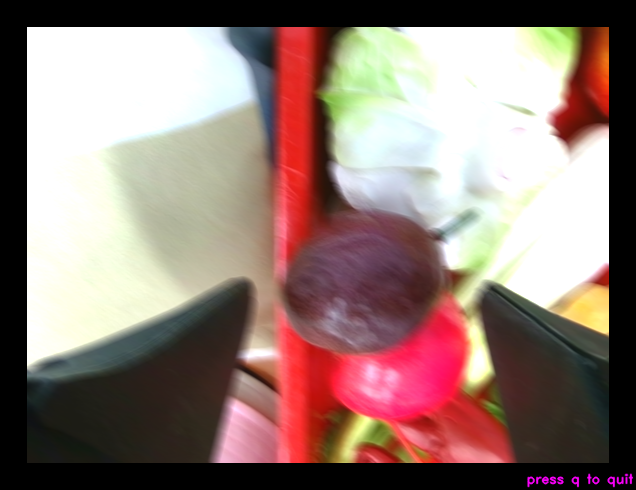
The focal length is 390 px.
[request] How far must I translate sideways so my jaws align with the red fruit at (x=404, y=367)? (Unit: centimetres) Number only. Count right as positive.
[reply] 2.0
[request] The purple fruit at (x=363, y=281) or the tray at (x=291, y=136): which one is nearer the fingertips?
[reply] purple fruit
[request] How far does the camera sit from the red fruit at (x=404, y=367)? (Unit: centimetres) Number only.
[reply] 18.0
